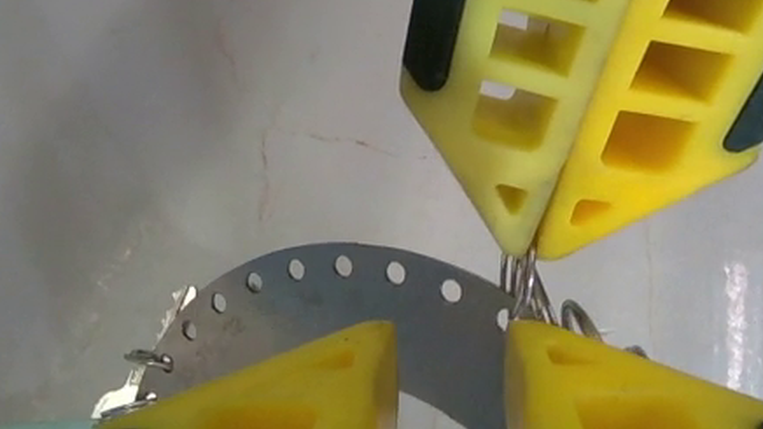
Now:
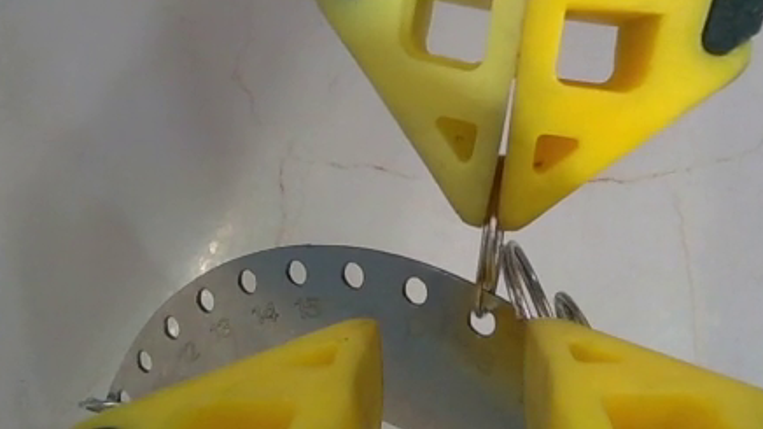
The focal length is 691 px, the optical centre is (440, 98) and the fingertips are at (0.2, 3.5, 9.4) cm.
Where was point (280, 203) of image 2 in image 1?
[263, 174]
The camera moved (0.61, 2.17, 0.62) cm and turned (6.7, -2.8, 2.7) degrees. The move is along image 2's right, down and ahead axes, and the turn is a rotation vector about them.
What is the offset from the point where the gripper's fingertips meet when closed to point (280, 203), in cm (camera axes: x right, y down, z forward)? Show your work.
Same point in image 1: (263, 174)
Lens distortion: small
Without the rotation = (263, 174) rotated by (-6.7, 2.8, -2.7) degrees = (301, 264)
Shift in y = 264 − 203 = 61 px
Pixels from centre = 264 − 98 = 166 px
Depth = (focal length × move down − pixels from centre × move ahead) / shift = (691 × 2.17 − 166 × 0.62) / 61 = (1499.47 − 102.92) / 61 = 1396.55 / 61 = 22.9 cm
Right of the camera = (x − centre x) × depth / focal length = (280 − 440) × 22.9 / 691 = -5.3 cm
Down from the camera = (y − centre y) × depth / focal length = (203 − 98) × 22.9 / 691 = 3.5 cm
From the fingertips = (right, down, depth) − fingertips = (-5.3, 3.5, 22.9) − (0.2, 3.5, 9.4) = (-5.5, 0.0, 13.5) cm
Between the fingers? no
